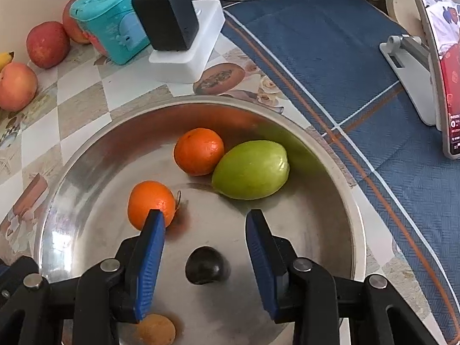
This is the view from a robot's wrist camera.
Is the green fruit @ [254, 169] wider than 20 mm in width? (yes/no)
yes

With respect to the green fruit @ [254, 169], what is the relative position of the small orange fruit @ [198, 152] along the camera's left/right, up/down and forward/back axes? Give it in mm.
left 35 mm, then up 11 mm, then forward 19 mm

